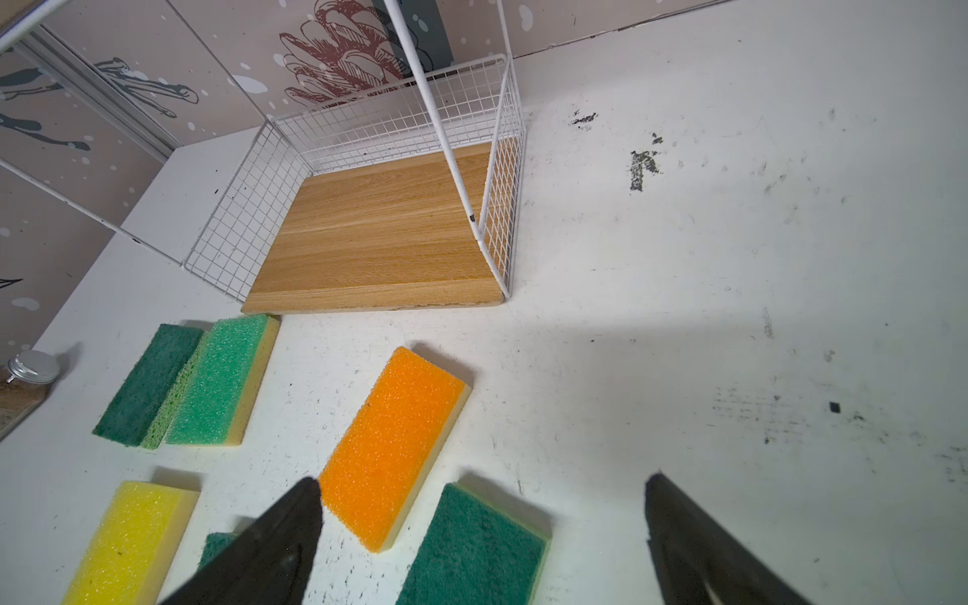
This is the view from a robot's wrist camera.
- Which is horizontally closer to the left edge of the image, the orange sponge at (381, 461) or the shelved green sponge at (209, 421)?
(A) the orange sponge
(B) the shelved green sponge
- (B) the shelved green sponge
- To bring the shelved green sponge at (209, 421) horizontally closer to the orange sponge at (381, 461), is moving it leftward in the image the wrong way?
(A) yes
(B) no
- (A) yes
